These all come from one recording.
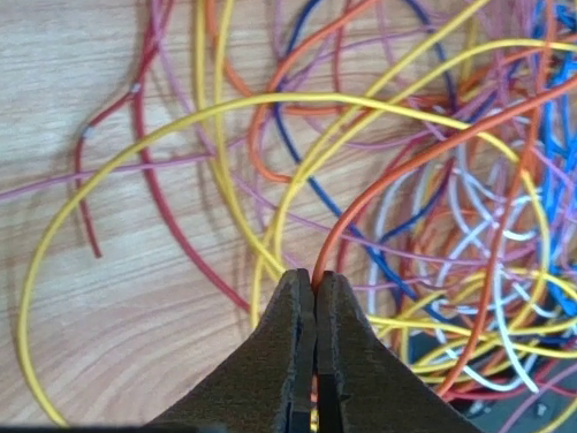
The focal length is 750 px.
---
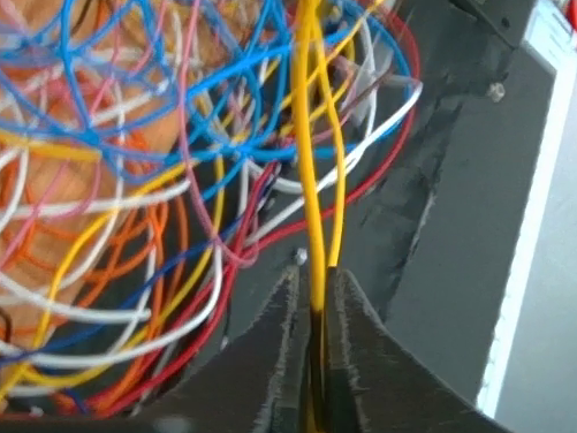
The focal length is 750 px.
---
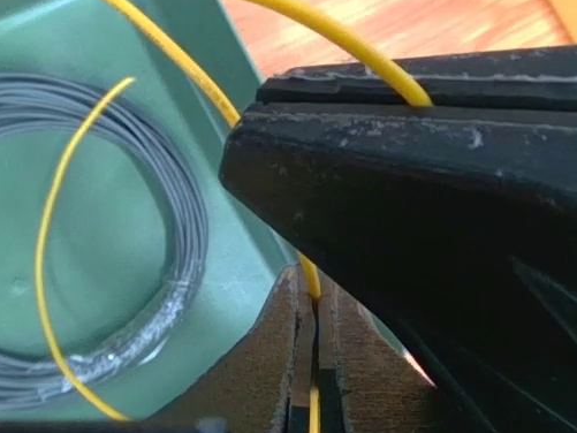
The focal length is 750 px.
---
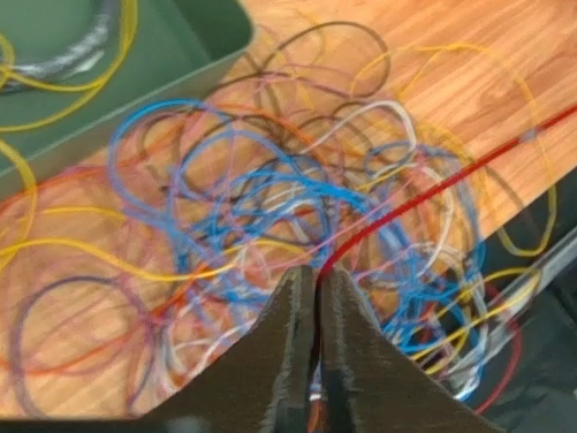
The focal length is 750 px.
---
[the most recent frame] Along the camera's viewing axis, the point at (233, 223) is 41.6 centimetres out.
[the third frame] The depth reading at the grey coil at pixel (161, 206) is 29.1 centimetres.
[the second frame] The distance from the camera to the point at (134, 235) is 22.3 centimetres.
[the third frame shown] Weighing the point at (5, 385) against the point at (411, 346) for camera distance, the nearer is the point at (411, 346).
